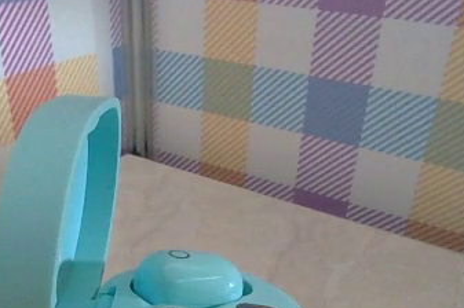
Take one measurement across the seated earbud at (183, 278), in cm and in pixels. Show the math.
Actual size ≈ 2.0 cm
Endpoints: (136, 273), (243, 285)
Size in pixels = √((243 − 136)² + (285 − 273)²) = 108 px
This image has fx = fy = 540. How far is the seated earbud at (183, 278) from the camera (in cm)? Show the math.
Depth = focal length × actual size ÷ size in pixels = 540 × 2.0 ÷ 108 = 10.0 cm
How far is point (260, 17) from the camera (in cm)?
76.5
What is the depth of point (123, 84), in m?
0.897
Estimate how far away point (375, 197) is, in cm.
78.5
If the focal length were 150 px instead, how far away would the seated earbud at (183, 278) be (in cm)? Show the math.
Depth = focal length × actual size ÷ size in pixels = 150 × 2.0 ÷ 108 = 2.8 cm
